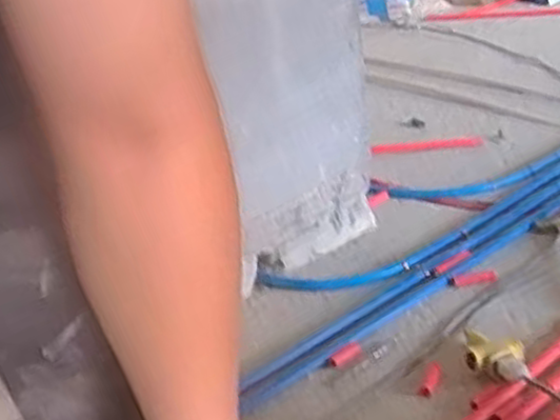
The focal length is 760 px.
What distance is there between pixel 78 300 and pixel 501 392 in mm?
819

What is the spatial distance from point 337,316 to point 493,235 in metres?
0.39

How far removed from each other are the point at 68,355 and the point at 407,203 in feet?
4.14

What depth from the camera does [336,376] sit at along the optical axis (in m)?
1.22

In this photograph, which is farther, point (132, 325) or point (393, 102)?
point (393, 102)

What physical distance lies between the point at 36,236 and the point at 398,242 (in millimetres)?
1204

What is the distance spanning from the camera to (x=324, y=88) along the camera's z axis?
1.41 meters

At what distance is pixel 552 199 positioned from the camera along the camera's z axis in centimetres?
159.6

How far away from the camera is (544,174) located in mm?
1778

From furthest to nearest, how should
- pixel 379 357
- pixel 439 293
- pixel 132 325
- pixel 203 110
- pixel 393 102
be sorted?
1. pixel 393 102
2. pixel 439 293
3. pixel 379 357
4. pixel 132 325
5. pixel 203 110

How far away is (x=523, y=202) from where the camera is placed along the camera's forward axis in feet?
5.25

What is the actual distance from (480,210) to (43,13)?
1441 mm

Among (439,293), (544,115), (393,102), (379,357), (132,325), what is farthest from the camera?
(393,102)

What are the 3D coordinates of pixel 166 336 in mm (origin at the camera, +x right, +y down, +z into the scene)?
(-58, 65, 400)

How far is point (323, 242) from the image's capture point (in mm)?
1541

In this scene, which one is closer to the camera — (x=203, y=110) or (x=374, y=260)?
(x=203, y=110)

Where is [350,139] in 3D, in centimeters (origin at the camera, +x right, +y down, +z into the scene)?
(13.9, -14.0, 148.2)

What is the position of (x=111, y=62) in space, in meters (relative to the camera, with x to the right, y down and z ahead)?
(-0.069, -0.061, 0.310)

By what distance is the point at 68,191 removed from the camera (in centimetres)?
36.2

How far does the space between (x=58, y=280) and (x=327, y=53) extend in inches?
40.56

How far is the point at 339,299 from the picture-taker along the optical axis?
1417 millimetres

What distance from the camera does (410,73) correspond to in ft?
9.05

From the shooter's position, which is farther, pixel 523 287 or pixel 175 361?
pixel 523 287
